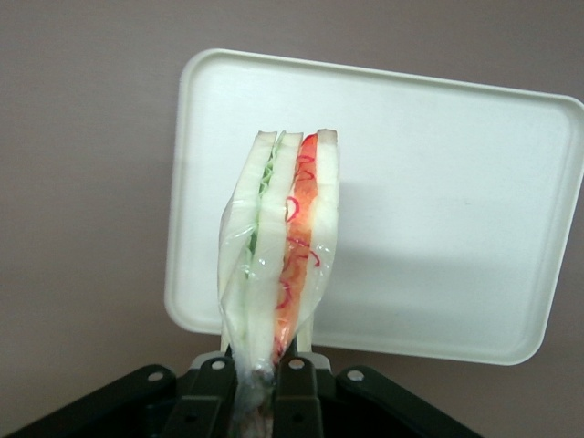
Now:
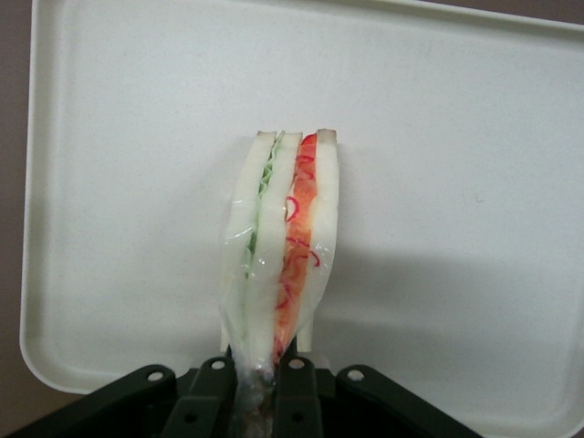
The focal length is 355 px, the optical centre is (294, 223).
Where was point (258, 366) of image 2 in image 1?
moved
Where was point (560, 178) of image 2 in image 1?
[522, 189]
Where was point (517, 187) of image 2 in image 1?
[494, 195]
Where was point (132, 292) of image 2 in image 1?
hidden
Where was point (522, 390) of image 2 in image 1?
[497, 330]
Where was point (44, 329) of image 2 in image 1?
[178, 291]
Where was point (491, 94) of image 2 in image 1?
[477, 134]
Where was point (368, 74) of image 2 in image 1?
[396, 121]
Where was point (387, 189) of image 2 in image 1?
[408, 196]
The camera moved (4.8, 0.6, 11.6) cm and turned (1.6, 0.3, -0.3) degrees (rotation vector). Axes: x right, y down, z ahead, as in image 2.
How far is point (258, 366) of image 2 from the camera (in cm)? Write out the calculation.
In image 1: it moved, so can't triangulate
Depth by eye: about 12.1 cm
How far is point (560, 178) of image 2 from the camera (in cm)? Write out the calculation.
In image 1: (522, 189)
Lens distortion: small
Corrected for the turn = (522, 189) rotated by (-1.6, -0.3, 0.3) degrees = (519, 200)
Shift in x = 519 - 560 = -41 px
Pixels from centre = 519 - 294 = 225 px
Depth = (focal length * move right - pixels from centre * move ahead) / shift = (355 * 4.8 - 225 * 11.6) / (-41) = (1704 - 2610) / (-41) = -906 / (-41) = 22.1 cm
